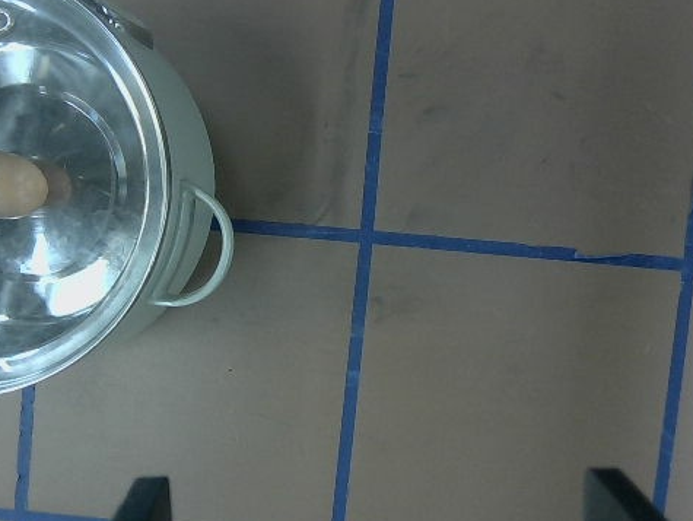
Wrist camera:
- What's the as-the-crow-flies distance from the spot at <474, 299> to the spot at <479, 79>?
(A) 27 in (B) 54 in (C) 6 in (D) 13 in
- C
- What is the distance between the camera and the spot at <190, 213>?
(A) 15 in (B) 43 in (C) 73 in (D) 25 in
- A
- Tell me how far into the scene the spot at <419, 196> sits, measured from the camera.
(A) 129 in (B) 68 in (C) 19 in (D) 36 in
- C
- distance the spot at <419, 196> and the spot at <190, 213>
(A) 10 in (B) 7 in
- B
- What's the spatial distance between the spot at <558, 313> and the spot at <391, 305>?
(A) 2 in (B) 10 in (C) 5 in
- C
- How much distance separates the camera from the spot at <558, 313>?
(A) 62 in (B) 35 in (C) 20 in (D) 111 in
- C
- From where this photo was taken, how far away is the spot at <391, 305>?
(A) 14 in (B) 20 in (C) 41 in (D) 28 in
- B
